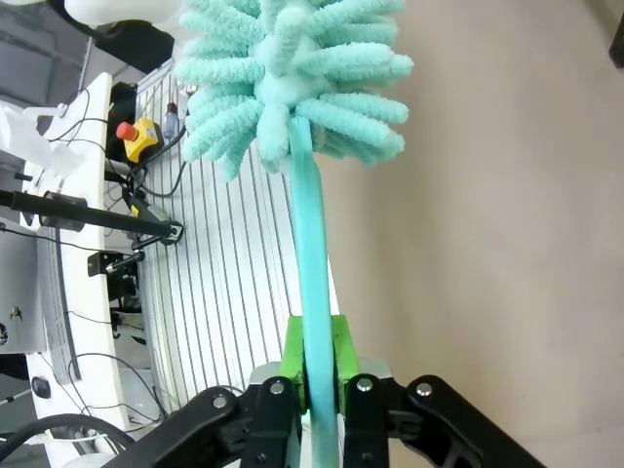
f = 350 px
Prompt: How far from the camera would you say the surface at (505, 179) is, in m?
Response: Looks like 0.317 m.

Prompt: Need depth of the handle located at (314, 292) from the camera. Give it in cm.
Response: Somewhere near 10.5 cm.

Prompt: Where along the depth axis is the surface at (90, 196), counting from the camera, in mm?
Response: Roughly 692 mm from the viewpoint.

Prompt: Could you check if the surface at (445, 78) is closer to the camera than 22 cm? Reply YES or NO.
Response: NO.

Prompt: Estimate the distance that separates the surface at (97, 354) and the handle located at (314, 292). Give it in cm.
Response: Close to 72.4 cm.

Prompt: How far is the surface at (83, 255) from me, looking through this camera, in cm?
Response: It's roughly 67.7 cm from the lens.

